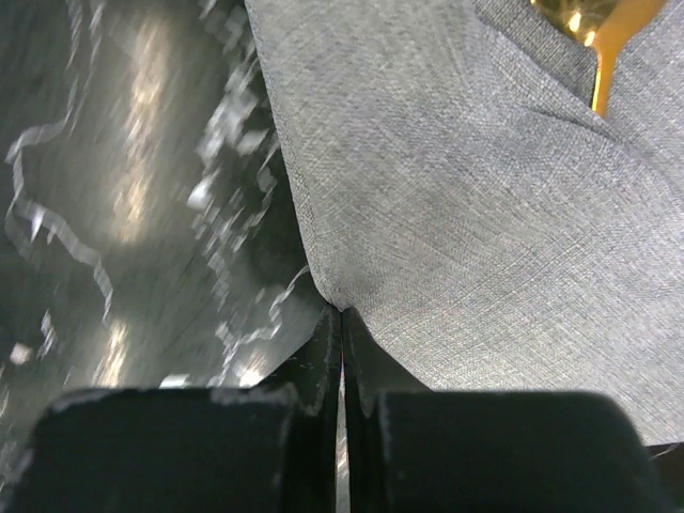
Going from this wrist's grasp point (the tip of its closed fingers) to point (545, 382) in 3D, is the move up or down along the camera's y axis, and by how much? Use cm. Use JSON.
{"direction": "down", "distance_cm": 2.8}

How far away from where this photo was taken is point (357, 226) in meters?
0.130

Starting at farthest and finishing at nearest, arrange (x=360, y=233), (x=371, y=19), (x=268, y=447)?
(x=360, y=233)
(x=371, y=19)
(x=268, y=447)

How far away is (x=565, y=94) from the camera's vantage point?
0.114 m

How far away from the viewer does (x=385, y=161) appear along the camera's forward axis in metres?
0.121

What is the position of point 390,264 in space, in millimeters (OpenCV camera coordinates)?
(14, 1, 136)

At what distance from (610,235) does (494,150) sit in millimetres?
50

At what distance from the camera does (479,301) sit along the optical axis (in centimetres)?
14.4

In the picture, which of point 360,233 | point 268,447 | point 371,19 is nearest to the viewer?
point 268,447

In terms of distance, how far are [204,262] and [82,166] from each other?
0.045m

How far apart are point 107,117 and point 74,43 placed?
0.73 inches

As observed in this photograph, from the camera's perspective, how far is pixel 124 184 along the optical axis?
0.407ft

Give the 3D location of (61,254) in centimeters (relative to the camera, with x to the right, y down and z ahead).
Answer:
(-9.2, -0.2, 13.4)

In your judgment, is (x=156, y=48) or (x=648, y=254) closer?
(x=156, y=48)

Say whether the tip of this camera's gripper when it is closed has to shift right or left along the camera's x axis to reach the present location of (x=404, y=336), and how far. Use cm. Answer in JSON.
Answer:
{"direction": "right", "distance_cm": 2.3}

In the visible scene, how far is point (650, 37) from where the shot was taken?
0.106 meters

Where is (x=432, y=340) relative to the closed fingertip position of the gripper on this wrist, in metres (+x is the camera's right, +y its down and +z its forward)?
(0.033, 0.009, 0.002)

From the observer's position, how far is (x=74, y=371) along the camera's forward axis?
158 millimetres

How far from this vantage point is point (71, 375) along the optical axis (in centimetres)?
15.9

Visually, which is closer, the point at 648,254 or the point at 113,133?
the point at 113,133

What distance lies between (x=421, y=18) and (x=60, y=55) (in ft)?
0.305

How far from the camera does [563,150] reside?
0.394ft

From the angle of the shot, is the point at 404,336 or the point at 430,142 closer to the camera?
the point at 430,142

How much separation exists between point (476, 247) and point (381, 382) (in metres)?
0.069

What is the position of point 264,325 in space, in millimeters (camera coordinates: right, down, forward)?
(-30, 23, 152)

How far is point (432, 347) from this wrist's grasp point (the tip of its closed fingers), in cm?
3.6

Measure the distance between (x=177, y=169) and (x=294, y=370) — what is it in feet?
0.236
